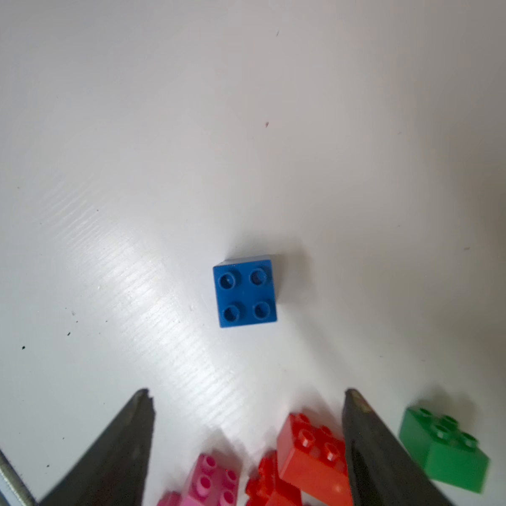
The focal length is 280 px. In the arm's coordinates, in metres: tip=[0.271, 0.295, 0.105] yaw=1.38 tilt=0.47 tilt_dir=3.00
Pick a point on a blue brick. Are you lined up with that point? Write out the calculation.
Blue brick: pixel (245, 291)
Where the gripper would land: (252, 331)
Error right in the picture ≈ -0.005 m
Error up in the picture ≈ 0.029 m
Picture right, in the arm's axes = (cos(yaw), sin(yaw)) = (cos(1.38), sin(1.38)) = (0.190, 0.982)
Picture up, in the arm's axes = (-sin(yaw), cos(yaw)) = (-0.982, 0.190)
Move = error right * picture right + error up * picture up = -0.005 * (0.190, 0.982) + 0.029 * (-0.982, 0.190) = (-0.029, 0.001) m
Target = tip + move = (0.271, 0.295) + (-0.029, 0.001) = (0.242, 0.296) m
Length of the move = sqrt((-0.029)^2 + 0.001^2) = 0.029 m
Lined up (within 0.02 m)? 0.029 >= 0.02, so no
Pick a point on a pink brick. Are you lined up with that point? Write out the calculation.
Pink brick: pixel (209, 482)
Where the gripper would land: (252, 331)
Error right in the picture ≈ -0.026 m
Error up in the picture ≈ -0.082 m
Picture right, in the arm's axes = (cos(yaw), sin(yaw)) = (cos(1.38), sin(1.38)) = (0.190, 0.982)
Picture up, in the arm's axes = (-sin(yaw), cos(yaw)) = (-0.982, 0.190)
Move = error right * picture right + error up * picture up = -0.026 * (0.190, 0.982) + (-0.082) * (-0.982, 0.190) = (0.076, -0.041) m
Target = tip + move = (0.271, 0.295) + (0.076, -0.041) = (0.347, 0.254) m
Length of the move = sqrt(0.076^2 + (-0.041)^2) = 0.086 m
Lined up (within 0.02 m)? 0.086 >= 0.02, so no
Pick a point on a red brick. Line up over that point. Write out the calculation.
Red brick: pixel (312, 456)
Where the gripper would land: (252, 331)
Error right in the picture ≈ 0.035 m
Error up in the picture ≈ -0.060 m
Picture right, in the arm's axes = (cos(yaw), sin(yaw)) = (cos(1.38), sin(1.38)) = (0.190, 0.982)
Picture up, in the arm's axes = (-sin(yaw), cos(yaw)) = (-0.982, 0.190)
Move = error right * picture right + error up * picture up = 0.035 * (0.190, 0.982) + (-0.060) * (-0.982, 0.190) = (0.066, 0.023) m
Target = tip + move = (0.271, 0.295) + (0.066, 0.023) = (0.337, 0.318) m
Length of the move = sqrt(0.066^2 + 0.023^2) = 0.070 m
Lined up before the move (within 0.02 m)? 0.070 >= 0.02, so no
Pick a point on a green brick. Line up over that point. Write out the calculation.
Green brick: pixel (443, 447)
Where the gripper would land: (252, 331)
Error right in the picture ≈ 0.105 m
Error up in the picture ≈ -0.050 m
Picture right, in the arm's axes = (cos(yaw), sin(yaw)) = (cos(1.38), sin(1.38)) = (0.190, 0.982)
Picture up, in the arm's axes = (-sin(yaw), cos(yaw)) = (-0.982, 0.190)
Move = error right * picture right + error up * picture up = 0.105 * (0.190, 0.982) + (-0.050) * (-0.982, 0.190) = (0.069, 0.094) m
Target = tip + move = (0.271, 0.295) + (0.069, 0.094) = (0.340, 0.389) m
Length of the move = sqrt(0.069^2 + 0.094^2) = 0.117 m
Lined up before the move (within 0.02 m)? 0.117 >= 0.02, so no
